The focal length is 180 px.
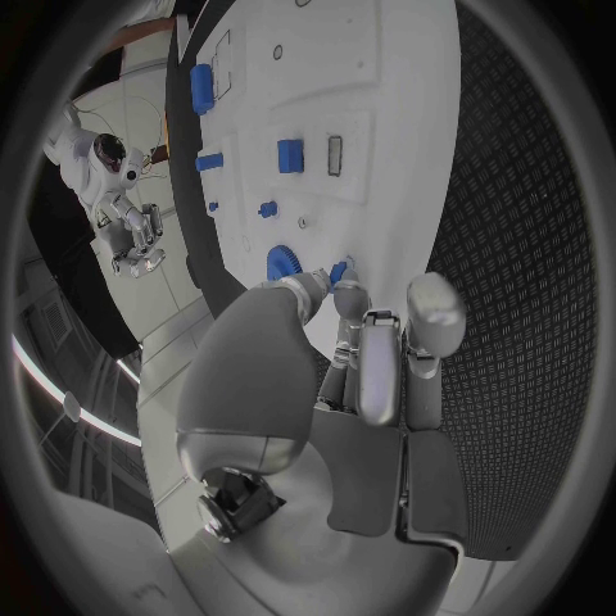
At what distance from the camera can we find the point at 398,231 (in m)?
0.104

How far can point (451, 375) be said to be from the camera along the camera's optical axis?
0.379 ft

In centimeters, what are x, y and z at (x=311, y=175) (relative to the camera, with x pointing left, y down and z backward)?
(-0.1, -8.6, -12.3)

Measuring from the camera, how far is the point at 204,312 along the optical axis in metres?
2.008

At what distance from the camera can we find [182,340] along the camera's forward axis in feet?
6.181

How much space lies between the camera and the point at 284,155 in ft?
0.365

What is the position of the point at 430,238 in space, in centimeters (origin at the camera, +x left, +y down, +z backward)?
(-7.6, -3.6, -9.0)

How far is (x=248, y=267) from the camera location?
28.7 centimetres

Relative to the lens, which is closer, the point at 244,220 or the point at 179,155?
the point at 244,220

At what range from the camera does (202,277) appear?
2.422 ft

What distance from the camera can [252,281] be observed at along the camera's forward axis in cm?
29.8

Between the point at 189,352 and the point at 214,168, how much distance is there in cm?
240.9

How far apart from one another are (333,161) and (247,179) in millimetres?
133

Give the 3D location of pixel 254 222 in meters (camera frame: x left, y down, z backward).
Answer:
(0.076, -0.094, -0.218)

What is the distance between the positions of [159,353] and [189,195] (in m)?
2.112

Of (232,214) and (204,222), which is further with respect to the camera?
(204,222)

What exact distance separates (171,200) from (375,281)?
5.795 ft

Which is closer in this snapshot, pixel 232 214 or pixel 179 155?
pixel 232 214

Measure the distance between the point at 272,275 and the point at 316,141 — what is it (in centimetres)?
12.4

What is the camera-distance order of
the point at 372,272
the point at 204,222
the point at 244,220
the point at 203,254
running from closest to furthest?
the point at 372,272 < the point at 244,220 < the point at 204,222 < the point at 203,254

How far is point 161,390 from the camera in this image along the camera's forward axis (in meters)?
1.674

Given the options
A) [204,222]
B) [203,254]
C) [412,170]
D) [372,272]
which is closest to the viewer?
[412,170]

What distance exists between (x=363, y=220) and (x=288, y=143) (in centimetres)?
7.4
